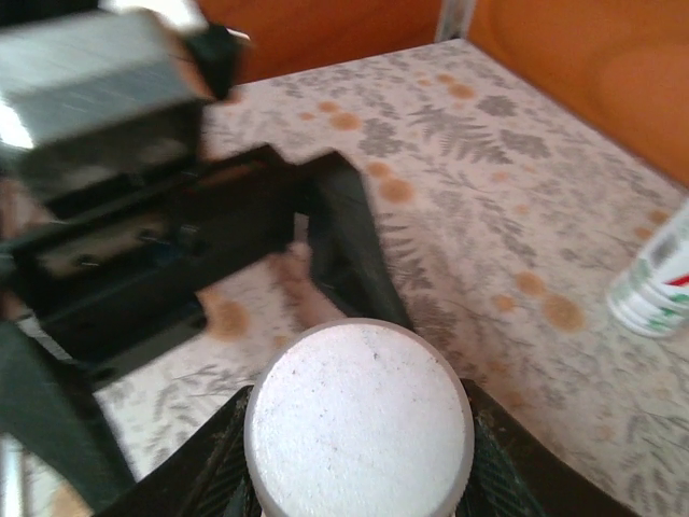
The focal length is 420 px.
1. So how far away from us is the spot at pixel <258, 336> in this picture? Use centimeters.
I'd say 35.9 cm.
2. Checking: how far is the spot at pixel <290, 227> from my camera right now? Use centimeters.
It's roughly 17.8 cm from the lens.
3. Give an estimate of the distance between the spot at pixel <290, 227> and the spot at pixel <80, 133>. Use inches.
~4.0 in
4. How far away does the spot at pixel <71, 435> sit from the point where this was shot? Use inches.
It's about 4.2 in away.
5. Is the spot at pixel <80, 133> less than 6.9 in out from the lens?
Yes
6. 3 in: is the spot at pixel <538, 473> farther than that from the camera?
No
